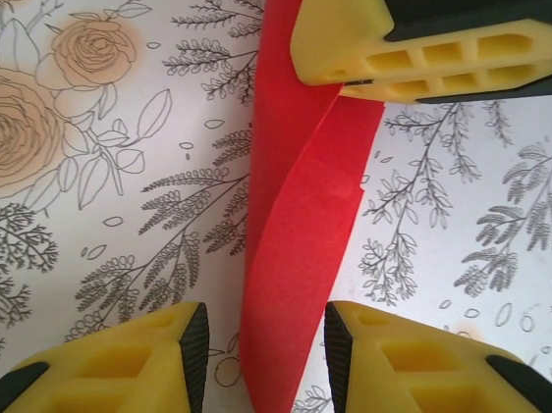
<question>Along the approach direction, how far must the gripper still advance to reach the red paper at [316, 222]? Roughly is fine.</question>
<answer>4 centimeters</answer>
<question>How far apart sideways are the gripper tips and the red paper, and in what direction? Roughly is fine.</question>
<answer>Right 2 centimeters</answer>
